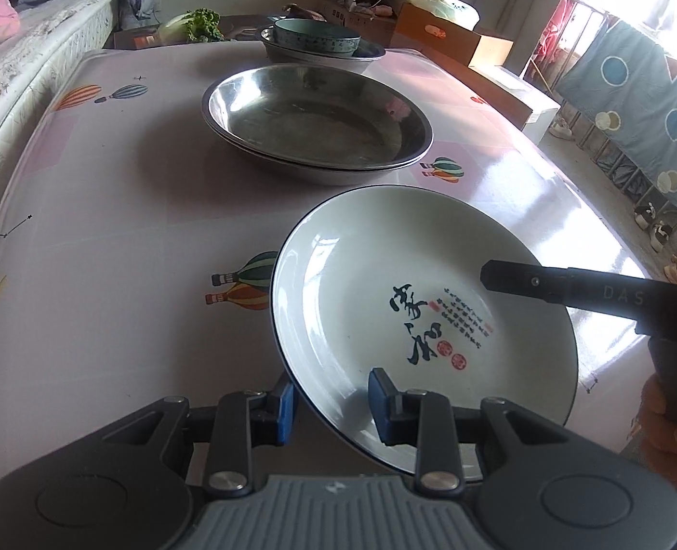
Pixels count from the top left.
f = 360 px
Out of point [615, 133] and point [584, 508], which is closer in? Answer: point [584, 508]
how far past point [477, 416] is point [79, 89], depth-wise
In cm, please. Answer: 22.5 cm
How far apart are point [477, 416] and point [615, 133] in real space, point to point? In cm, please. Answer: 269.5 cm
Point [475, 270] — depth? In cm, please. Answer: 21.2 cm
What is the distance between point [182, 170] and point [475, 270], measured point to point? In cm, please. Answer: 22.1 cm
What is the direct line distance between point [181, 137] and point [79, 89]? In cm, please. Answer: 21.9 cm
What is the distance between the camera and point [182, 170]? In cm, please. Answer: 24.8 cm
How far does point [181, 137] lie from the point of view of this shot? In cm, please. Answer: 27.4 cm
